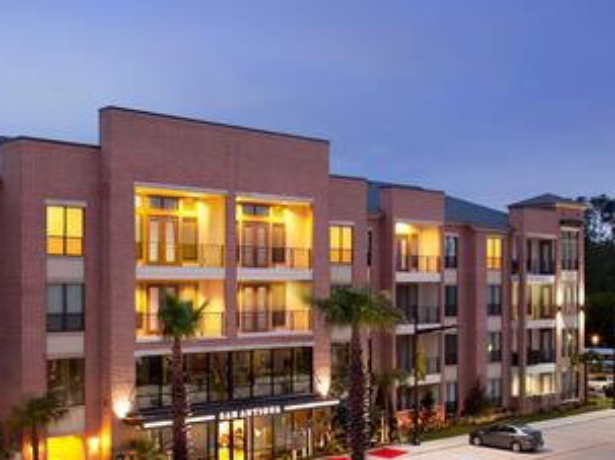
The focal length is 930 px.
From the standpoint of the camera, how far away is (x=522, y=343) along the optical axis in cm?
5638

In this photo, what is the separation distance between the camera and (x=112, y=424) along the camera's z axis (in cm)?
3502

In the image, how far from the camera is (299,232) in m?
43.3

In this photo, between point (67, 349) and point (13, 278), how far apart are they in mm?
3346

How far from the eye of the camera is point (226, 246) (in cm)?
3918

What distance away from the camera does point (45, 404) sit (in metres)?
32.2

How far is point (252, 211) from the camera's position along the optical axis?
41.3 m

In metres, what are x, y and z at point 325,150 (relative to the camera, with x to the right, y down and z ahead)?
(0.87, -3.65, 43.41)

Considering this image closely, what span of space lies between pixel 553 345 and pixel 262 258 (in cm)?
2584

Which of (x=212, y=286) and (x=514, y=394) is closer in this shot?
(x=212, y=286)

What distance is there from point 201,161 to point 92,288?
274 inches

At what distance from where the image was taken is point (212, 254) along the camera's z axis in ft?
128

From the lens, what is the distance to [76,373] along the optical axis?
35380 millimetres

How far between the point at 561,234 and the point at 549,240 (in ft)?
5.45

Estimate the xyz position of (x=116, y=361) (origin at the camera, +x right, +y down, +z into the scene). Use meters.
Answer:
(-7.27, 5.05, 35.42)

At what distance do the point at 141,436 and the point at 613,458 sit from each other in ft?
68.4

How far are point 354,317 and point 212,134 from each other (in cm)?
1871

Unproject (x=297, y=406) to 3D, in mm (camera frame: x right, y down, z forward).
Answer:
(-436, 7671, 39890)

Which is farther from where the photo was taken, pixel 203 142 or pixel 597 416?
pixel 597 416

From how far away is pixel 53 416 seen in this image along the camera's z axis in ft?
107

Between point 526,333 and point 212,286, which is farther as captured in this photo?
point 526,333
